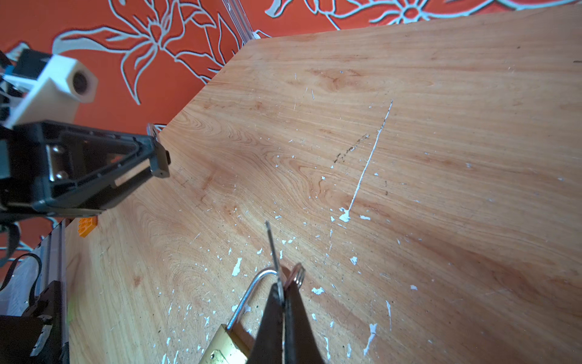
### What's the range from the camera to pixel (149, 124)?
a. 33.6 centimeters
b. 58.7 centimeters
b.

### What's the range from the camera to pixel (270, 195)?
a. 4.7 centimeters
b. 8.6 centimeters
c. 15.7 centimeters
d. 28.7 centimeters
d.

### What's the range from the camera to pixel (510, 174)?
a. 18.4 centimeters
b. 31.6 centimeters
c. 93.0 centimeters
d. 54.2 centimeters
a.

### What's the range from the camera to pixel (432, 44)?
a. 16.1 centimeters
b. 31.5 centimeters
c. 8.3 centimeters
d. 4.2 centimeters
b.

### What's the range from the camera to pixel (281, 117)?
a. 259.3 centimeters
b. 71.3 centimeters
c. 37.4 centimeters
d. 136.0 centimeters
c.

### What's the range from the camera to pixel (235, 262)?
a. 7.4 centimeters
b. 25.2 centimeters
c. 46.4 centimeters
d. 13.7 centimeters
b.

